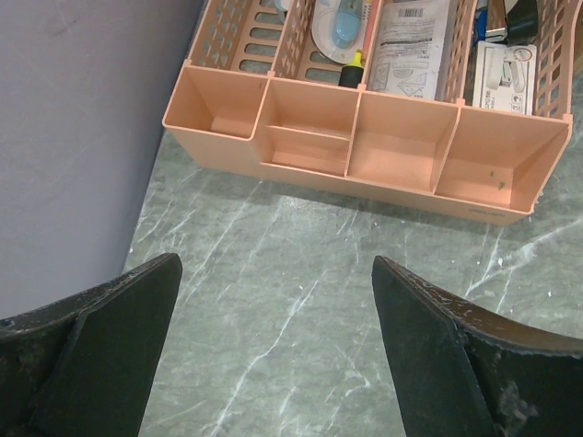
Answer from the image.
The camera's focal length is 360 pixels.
depth of point (390, 192)
Answer: 33.2 centimetres
depth of point (317, 287)
Answer: 34.8 centimetres
depth of point (224, 260)
Answer: 36.4 centimetres
